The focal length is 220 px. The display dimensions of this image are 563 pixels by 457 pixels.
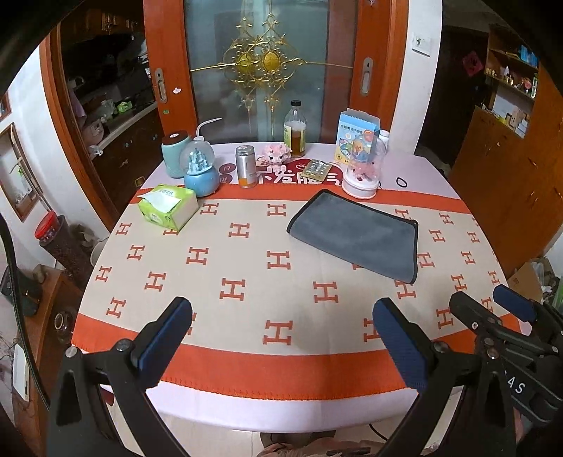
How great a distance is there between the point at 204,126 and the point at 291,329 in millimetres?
825

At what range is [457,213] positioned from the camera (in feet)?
1.767

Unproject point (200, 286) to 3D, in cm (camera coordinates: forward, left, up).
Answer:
(39.0, 15.2, -9.2)

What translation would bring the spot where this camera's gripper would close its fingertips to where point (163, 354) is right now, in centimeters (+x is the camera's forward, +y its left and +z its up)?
(-5.4, 5.2, -1.7)

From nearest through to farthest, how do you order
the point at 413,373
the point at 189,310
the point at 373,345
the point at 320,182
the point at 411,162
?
the point at 413,373, the point at 189,310, the point at 373,345, the point at 320,182, the point at 411,162

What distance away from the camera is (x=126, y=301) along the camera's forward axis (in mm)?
356

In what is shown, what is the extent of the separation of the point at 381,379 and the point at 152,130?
87.45 inches

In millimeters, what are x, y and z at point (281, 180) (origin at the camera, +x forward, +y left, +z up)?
(612, -5, 167)

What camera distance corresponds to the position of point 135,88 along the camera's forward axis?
56.64 inches

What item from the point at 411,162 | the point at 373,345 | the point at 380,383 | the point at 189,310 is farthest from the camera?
the point at 411,162

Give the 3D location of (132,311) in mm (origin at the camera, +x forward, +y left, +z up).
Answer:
(342, 297, -148)

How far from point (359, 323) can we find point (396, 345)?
0.291 m

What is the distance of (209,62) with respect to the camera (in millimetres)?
563

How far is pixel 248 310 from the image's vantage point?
14.28 inches

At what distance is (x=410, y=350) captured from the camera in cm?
7.0

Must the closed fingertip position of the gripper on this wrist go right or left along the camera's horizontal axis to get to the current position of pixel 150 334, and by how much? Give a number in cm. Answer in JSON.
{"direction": "left", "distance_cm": 5.6}

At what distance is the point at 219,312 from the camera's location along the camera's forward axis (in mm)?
357

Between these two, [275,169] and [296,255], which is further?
[275,169]

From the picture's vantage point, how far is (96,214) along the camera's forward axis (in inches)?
41.12

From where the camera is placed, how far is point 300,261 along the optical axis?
0.430 metres

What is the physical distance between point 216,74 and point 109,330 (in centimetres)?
85.4

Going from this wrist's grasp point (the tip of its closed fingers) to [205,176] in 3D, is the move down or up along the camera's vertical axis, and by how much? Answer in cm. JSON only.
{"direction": "up", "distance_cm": 19.6}

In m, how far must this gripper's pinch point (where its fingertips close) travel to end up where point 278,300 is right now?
0.256

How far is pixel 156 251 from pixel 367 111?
85.5cm

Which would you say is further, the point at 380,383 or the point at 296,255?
the point at 296,255

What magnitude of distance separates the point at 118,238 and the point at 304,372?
1.795 ft

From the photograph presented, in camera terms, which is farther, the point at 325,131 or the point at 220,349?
the point at 325,131
